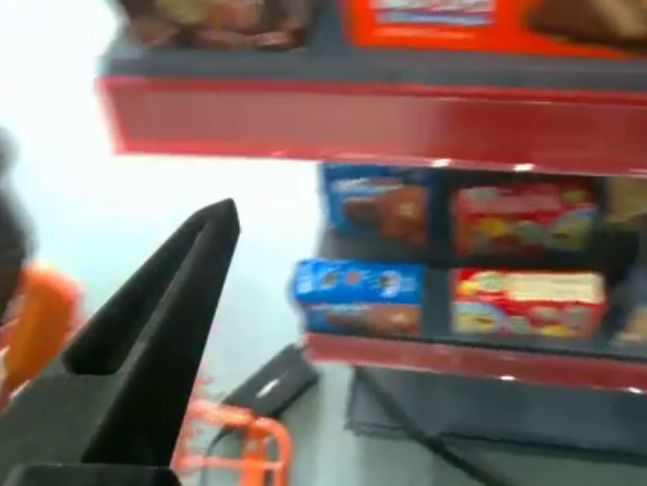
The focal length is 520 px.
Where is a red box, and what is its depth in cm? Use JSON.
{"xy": [509, 302], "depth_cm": 53.7}
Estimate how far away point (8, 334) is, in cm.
35.2
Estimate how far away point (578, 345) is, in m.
0.58
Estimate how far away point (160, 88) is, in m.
0.26
